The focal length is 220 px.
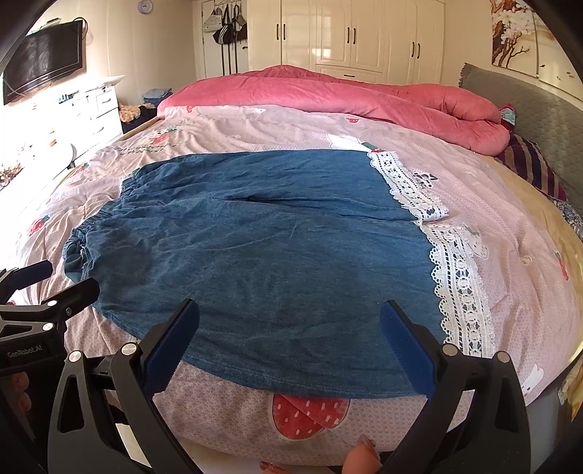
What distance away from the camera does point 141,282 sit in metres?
0.181

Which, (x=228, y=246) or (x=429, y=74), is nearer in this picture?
(x=228, y=246)

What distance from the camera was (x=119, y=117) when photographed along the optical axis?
113.2cm

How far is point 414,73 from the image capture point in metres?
1.800

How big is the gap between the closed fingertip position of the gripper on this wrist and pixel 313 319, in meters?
0.047

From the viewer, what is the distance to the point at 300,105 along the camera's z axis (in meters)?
0.644

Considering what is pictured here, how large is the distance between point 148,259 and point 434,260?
296mm

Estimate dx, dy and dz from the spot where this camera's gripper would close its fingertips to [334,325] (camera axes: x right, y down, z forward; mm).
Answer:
(34, 29, 32)

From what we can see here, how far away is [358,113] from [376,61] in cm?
218.9

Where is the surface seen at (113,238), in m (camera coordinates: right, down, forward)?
(-0.211, -0.003, 0.208)

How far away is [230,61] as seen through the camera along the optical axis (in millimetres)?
2409

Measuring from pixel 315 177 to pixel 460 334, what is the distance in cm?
28.6

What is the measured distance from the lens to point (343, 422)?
0.387 feet

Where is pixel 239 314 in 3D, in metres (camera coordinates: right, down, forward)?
(-0.040, 0.058, 0.167)

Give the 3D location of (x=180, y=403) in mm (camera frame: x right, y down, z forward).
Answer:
(-87, 130, 127)

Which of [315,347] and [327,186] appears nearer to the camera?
[315,347]

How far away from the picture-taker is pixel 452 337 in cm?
13.9

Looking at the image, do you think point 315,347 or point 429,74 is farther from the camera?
point 429,74

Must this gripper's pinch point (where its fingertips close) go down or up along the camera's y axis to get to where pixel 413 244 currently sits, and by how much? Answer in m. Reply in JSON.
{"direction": "up", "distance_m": 0.032}

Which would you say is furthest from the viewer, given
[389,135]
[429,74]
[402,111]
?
[429,74]

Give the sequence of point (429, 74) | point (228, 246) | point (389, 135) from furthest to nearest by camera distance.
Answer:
1. point (429, 74)
2. point (389, 135)
3. point (228, 246)

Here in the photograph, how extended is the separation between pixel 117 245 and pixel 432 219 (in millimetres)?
400

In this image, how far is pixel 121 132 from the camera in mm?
1193

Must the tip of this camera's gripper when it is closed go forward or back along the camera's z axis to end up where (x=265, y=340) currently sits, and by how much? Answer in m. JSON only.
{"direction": "forward", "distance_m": 0.022}

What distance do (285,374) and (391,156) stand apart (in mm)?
409

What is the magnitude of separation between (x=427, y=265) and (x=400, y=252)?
0.109ft

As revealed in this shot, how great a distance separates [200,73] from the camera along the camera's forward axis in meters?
2.509
